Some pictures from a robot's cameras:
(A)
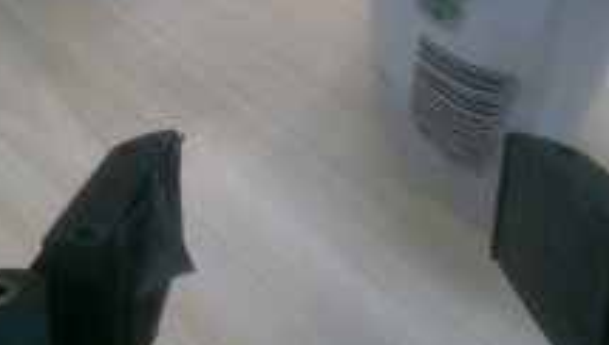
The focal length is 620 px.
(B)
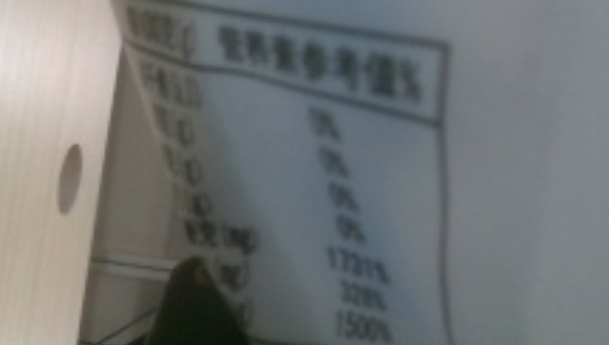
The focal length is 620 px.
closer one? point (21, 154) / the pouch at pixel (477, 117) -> The pouch at pixel (477, 117)
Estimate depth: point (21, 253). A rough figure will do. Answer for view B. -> 34 cm
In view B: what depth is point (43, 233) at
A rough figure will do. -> 37 cm
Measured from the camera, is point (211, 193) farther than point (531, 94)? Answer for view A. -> Yes
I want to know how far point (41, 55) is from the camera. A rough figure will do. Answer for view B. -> 32 cm
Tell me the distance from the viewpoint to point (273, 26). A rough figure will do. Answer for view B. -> 6 cm
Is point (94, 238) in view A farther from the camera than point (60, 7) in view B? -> No
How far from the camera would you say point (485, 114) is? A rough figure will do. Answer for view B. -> 5 cm
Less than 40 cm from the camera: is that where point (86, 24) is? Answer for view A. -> Yes
